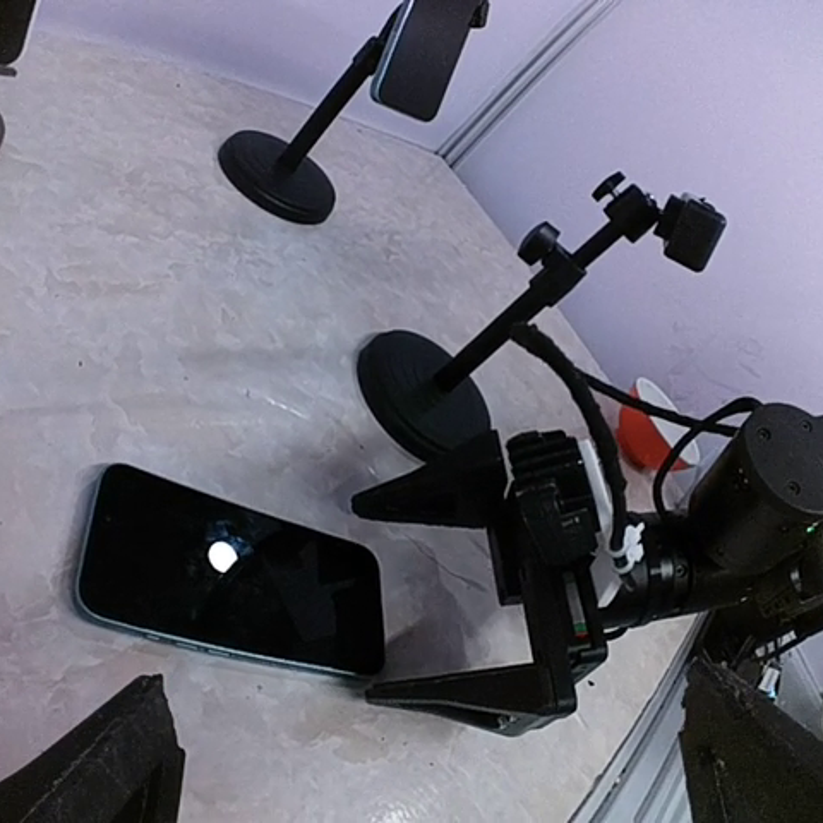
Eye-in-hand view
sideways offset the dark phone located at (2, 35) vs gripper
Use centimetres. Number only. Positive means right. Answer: -22.6
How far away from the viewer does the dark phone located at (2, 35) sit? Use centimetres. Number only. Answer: 22.6
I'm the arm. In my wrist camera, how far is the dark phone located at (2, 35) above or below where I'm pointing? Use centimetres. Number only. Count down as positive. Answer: -17.0
